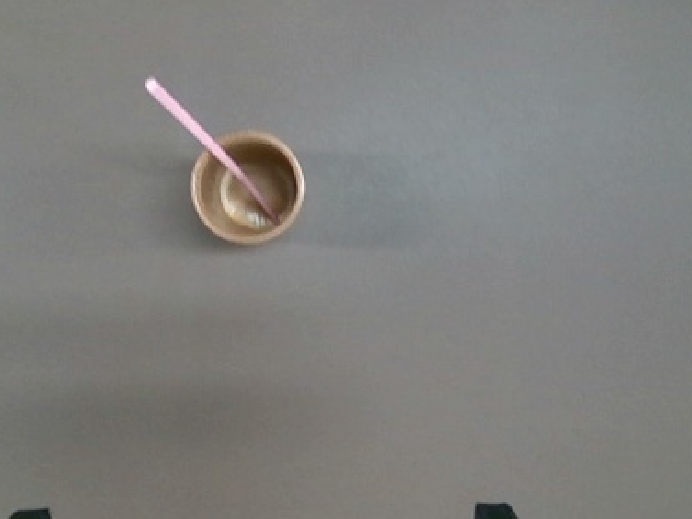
Query: Which way should the gripper move sideways to line up with the orange-brown cup @ 240,194, left or right?
Result: Left.
Query: How far should the chopstick @ 207,140 move left/right, up/down and forward/back, in the camera's frame, to reach where the orange-brown cup @ 240,194 is? A rough figure will do.
Result: 16 mm to the right; 31 mm down; 76 mm forward.
